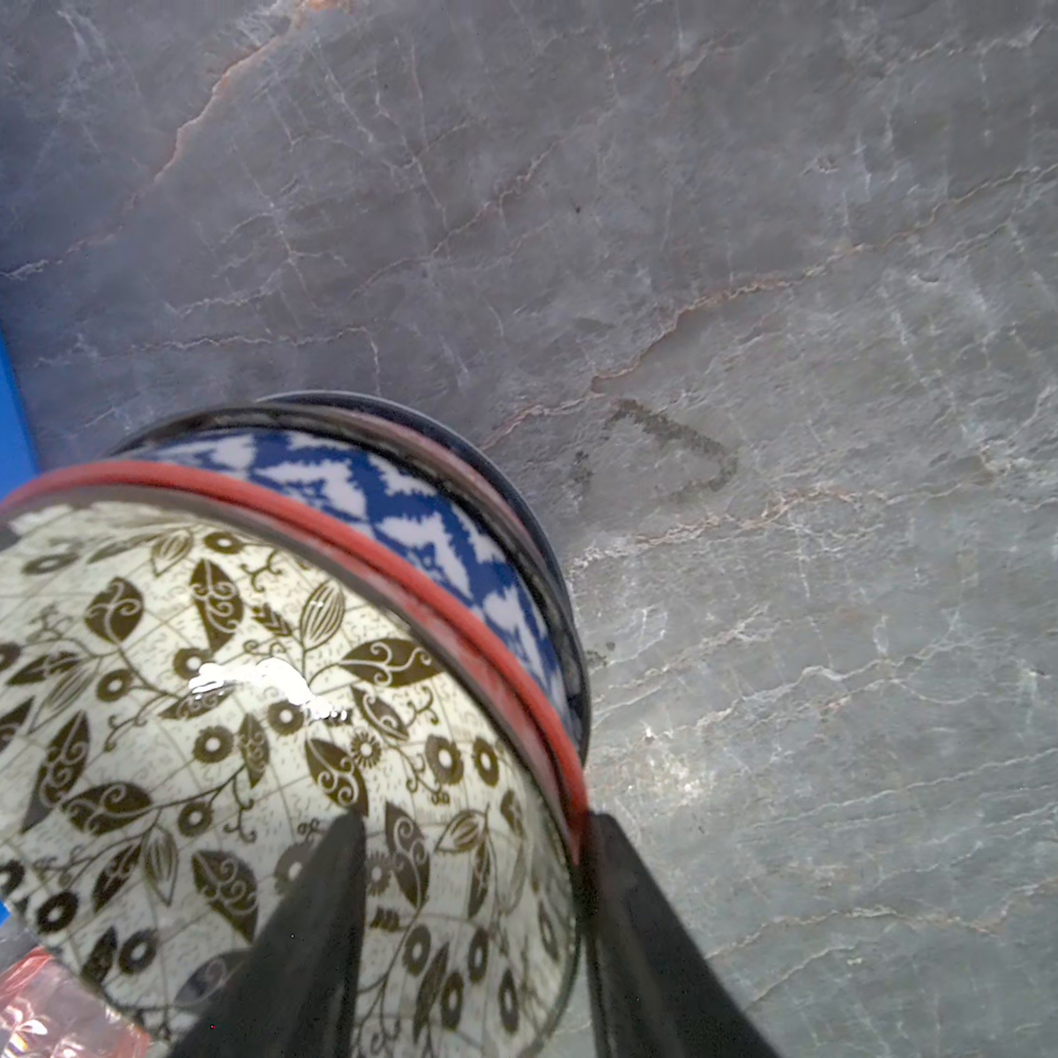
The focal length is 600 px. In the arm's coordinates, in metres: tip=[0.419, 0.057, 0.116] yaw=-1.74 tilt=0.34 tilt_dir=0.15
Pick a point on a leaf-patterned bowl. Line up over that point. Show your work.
Leaf-patterned bowl: pixel (182, 685)
Where the gripper would land: (481, 738)
Offset right in the image ≈ -0.071 m
Offset up in the image ≈ 0.005 m
Image right, in the arm's axes = (cos(yaw), sin(yaw)) = (cos(-1.74), sin(-1.74)) = (-0.168, -0.986)
Image up, in the arm's axes = (-sin(yaw), cos(yaw)) = (0.986, -0.168)
Move = offset right · image right + offset up · image up = -0.071 · (-0.168, -0.986) + 0.005 · (0.986, -0.168) = (0.017, 0.069) m
Goal = tip + move = (0.419, 0.057) + (0.017, 0.069) = (0.436, 0.126) m
Distance to move = √(0.017² + 0.069²) = 0.071 m
Lined up already (within 0.02 m)? 0.071 ≥ 0.02, so no
